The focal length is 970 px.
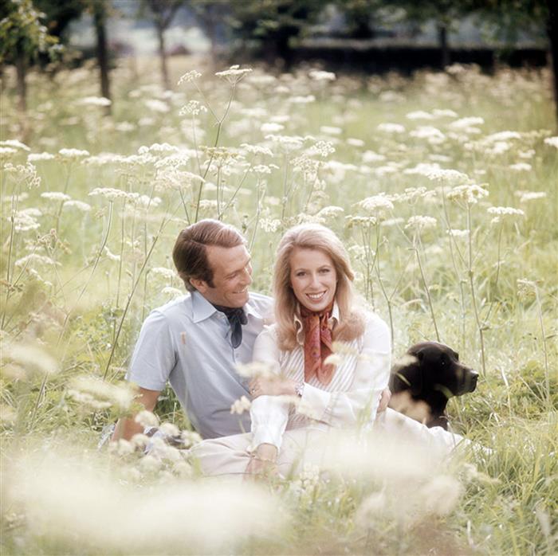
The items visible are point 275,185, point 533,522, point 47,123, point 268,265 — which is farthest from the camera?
point 47,123

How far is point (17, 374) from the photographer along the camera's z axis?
349 cm

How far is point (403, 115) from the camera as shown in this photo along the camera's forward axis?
1316cm

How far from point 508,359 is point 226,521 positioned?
2.80 metres

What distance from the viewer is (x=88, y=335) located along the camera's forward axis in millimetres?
4727

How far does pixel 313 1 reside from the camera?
1981 cm

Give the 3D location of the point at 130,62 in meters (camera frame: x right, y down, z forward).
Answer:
(-2.91, -4.22, 19.06)

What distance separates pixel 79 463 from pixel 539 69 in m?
17.0

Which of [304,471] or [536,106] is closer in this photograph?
[304,471]

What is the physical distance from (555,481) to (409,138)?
758cm

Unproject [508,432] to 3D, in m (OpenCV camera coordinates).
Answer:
(0.95, 0.65, 4.05)

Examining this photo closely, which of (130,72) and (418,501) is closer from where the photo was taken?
(418,501)

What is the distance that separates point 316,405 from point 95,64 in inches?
605

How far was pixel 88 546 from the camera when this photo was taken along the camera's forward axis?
109 inches

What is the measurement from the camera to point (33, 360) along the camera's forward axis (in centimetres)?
275

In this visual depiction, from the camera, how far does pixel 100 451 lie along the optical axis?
3.56m

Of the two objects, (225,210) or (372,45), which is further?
(372,45)

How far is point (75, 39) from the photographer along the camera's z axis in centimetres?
2448

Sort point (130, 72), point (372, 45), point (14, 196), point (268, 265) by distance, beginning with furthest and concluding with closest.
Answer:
point (372, 45), point (130, 72), point (268, 265), point (14, 196)

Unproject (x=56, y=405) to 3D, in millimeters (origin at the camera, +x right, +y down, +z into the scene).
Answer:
(-928, 532, 4074)

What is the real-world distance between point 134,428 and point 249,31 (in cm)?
1842

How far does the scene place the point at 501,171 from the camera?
787cm

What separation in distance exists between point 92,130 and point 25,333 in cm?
684
